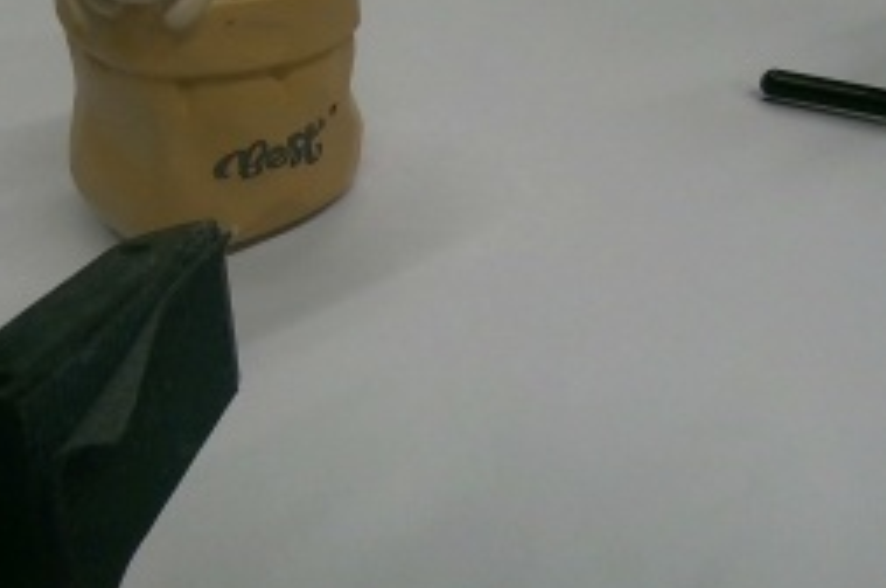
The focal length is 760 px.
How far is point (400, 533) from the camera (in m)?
0.165
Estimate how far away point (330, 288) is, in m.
0.218
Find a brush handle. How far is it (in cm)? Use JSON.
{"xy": [789, 85], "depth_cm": 33.3}
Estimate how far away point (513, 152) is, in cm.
28.4
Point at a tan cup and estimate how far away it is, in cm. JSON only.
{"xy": [218, 127], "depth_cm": 19.5}
